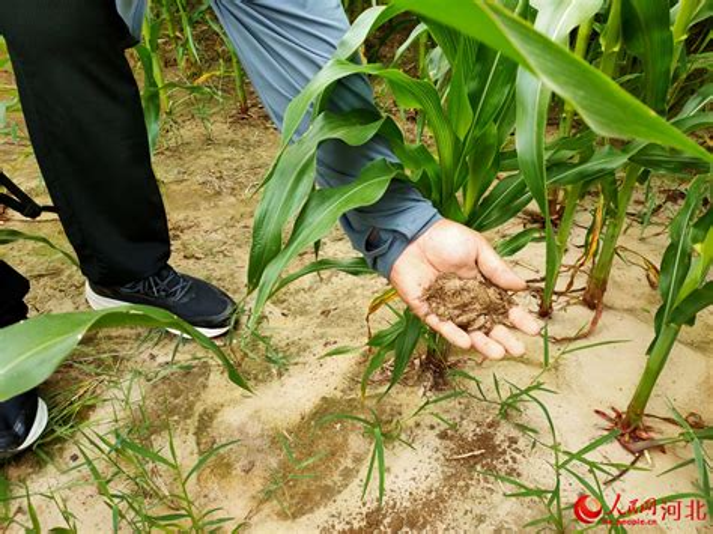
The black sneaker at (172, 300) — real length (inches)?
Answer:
9.4 inches
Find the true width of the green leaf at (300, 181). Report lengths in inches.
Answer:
2.0 inches
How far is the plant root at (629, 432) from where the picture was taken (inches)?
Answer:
42.1 inches
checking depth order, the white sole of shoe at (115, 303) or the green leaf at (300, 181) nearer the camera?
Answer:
the green leaf
